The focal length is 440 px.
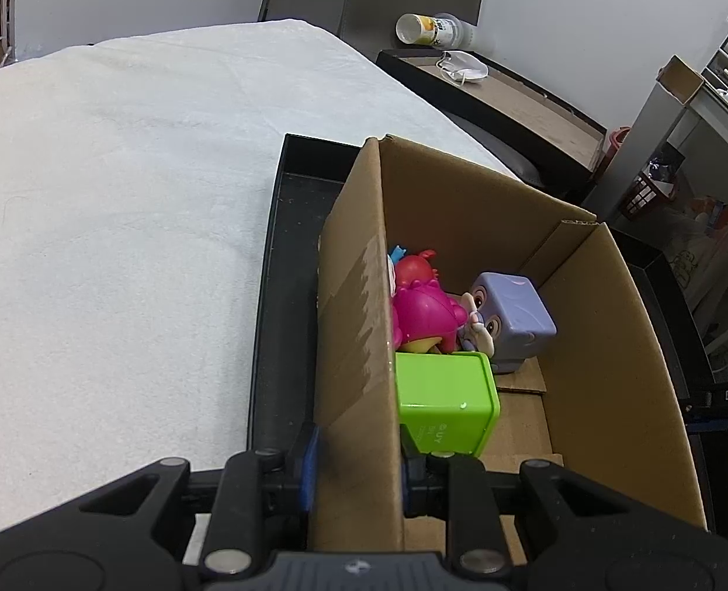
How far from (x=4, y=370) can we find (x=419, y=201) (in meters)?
0.243

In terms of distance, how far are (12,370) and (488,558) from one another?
23.2cm

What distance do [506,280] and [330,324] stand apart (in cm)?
11.9

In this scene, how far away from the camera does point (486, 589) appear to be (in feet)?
0.164

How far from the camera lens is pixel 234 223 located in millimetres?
282

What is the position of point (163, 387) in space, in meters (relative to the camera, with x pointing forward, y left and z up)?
(0.197, 0.100, -0.044)

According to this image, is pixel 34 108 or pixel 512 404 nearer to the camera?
pixel 512 404

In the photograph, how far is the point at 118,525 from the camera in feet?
0.193

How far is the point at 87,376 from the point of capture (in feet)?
0.609

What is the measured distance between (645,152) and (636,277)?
0.160 metres

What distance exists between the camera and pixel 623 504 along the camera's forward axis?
2.62 inches

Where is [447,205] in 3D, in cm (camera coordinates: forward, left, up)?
(23.6, -4.6, 5.0)

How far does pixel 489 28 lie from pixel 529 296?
3.029 ft

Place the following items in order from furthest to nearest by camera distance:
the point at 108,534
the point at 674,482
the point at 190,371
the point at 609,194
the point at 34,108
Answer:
the point at 609,194
the point at 34,108
the point at 190,371
the point at 674,482
the point at 108,534

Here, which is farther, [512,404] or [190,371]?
[512,404]

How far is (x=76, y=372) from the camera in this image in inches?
7.26

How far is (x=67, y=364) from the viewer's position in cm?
18.5

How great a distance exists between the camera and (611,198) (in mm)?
552

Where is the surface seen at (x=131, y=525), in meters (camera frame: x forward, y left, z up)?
(0.060, 0.040, -0.039)

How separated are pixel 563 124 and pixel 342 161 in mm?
659

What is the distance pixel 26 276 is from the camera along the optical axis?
0.674 ft

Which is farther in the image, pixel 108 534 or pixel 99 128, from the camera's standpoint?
pixel 99 128

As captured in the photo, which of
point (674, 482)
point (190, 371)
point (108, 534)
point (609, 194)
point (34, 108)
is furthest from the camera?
point (609, 194)
